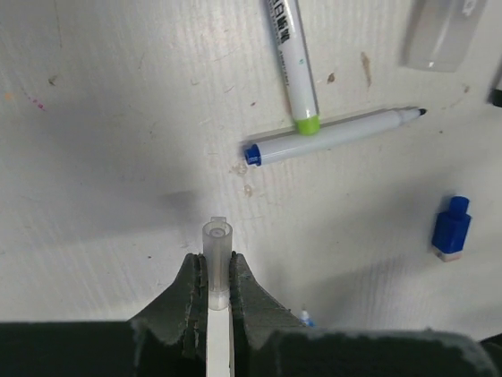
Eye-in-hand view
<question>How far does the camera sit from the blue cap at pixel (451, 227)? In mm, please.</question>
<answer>197</answer>
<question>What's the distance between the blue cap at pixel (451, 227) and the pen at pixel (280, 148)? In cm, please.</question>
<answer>12.1</answer>
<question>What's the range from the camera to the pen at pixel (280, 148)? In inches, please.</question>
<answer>5.9</answer>
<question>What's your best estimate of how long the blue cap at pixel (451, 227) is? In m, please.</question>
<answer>0.035</answer>
